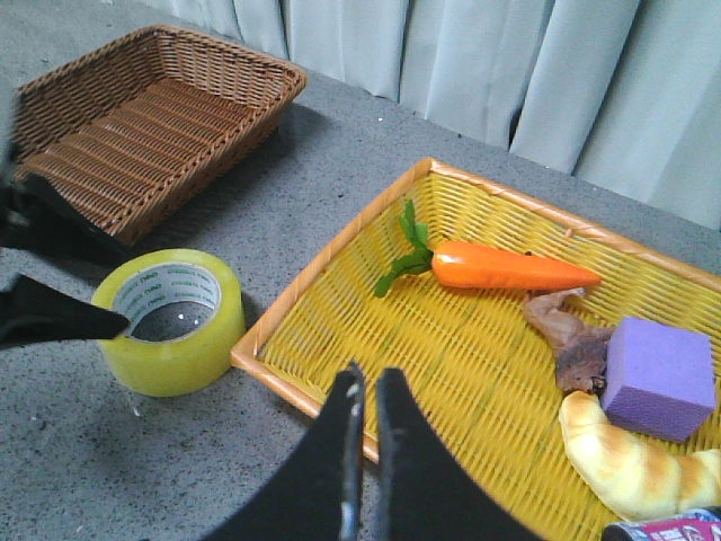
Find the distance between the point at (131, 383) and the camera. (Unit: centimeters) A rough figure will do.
42
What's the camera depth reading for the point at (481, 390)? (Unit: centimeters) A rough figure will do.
43
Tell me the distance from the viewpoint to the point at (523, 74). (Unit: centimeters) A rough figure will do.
59
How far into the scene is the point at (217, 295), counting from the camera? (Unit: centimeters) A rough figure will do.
43
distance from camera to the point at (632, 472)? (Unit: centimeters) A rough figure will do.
35
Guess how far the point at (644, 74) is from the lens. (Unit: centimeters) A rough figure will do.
55
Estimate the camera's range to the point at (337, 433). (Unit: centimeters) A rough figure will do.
9
